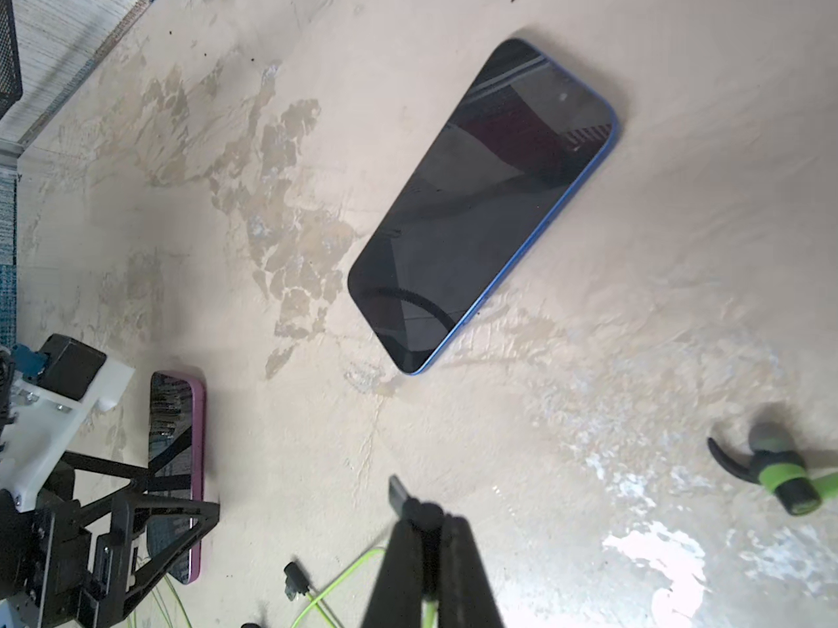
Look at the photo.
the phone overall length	0.149 m
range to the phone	0.197 m
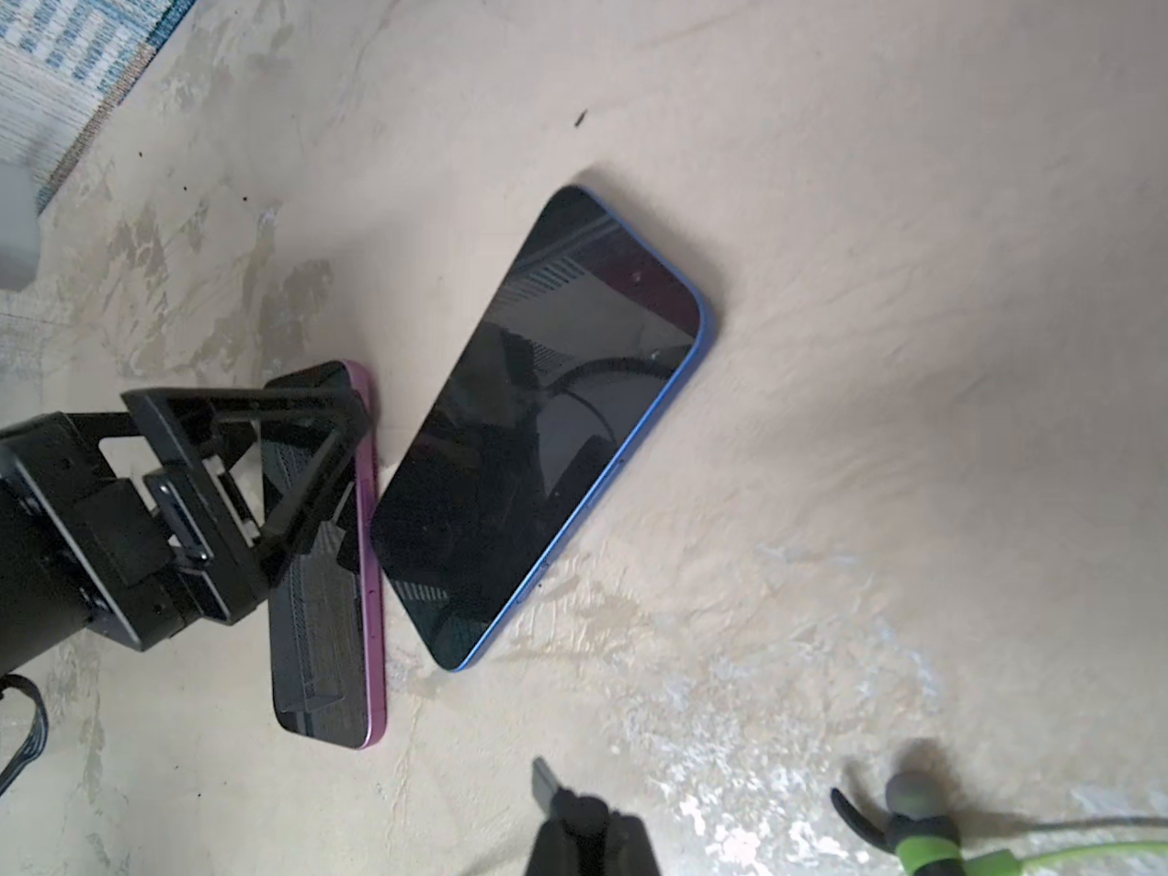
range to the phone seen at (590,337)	0.191 m
